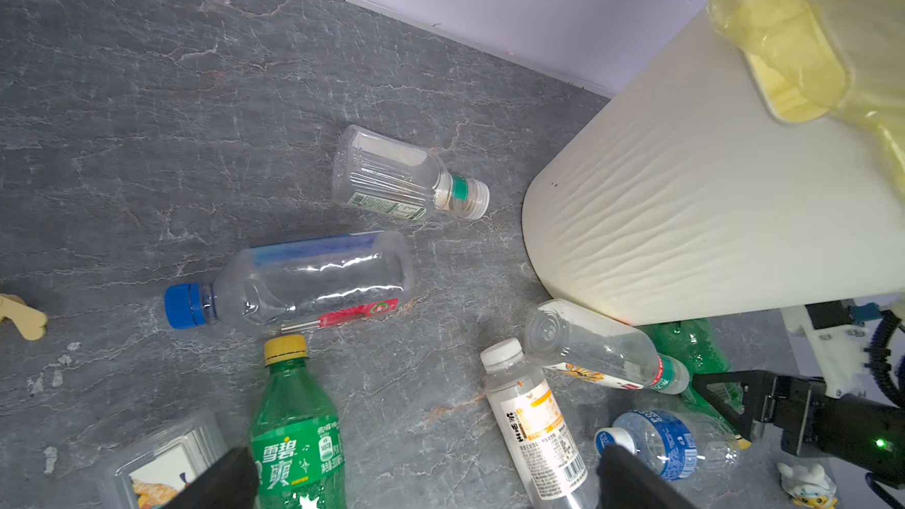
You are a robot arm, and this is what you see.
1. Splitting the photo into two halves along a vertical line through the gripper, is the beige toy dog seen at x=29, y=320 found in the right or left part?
left
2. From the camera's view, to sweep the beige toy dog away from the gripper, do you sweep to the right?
no
